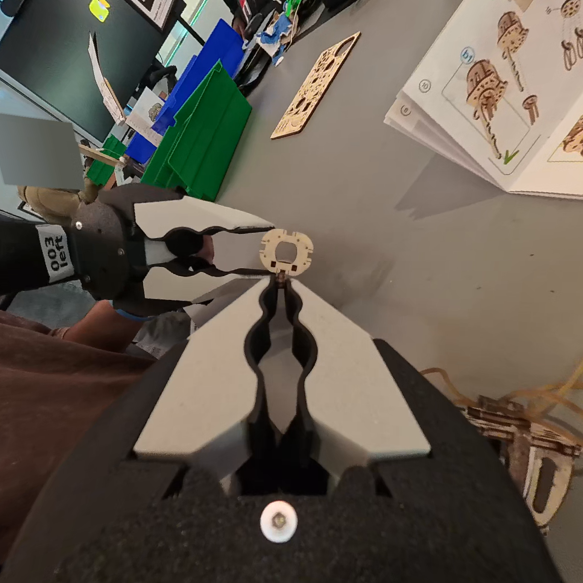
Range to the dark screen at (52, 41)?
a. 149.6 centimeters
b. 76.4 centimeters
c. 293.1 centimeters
c. 293.1 centimeters

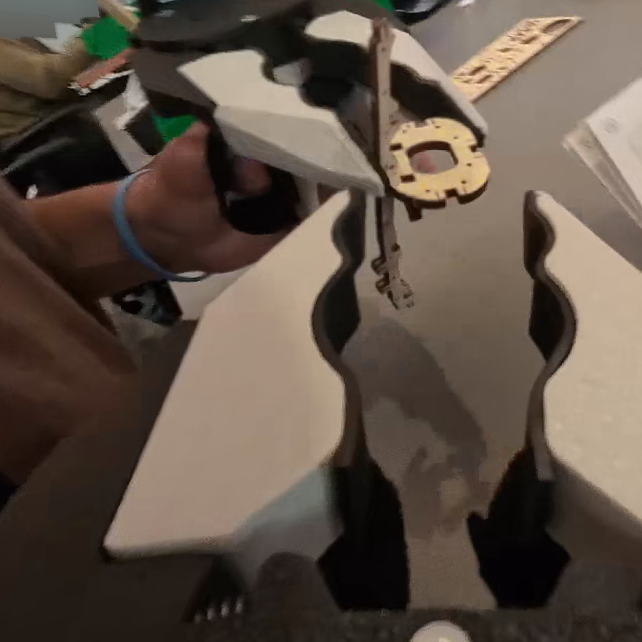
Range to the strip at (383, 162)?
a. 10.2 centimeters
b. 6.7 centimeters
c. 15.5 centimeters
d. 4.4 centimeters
c. 15.5 centimeters

